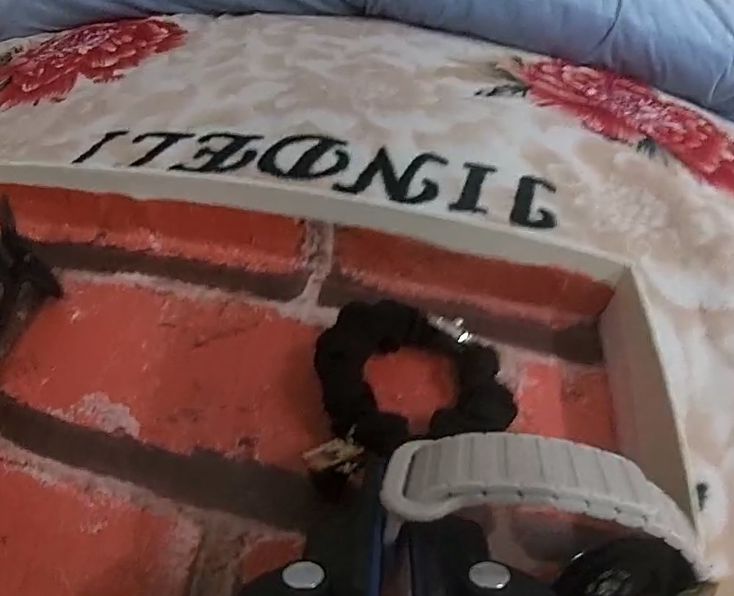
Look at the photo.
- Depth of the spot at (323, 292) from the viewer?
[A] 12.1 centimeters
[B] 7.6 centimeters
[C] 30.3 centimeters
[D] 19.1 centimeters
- D
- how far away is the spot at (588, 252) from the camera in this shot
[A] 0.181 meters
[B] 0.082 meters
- A
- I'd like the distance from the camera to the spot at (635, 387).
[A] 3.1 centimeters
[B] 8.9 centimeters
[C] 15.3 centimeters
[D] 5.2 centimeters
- C
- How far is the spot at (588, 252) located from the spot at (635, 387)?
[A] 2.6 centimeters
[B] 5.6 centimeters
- B
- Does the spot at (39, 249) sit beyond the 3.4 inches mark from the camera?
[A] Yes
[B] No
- A
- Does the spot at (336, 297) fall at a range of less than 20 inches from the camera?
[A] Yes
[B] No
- A
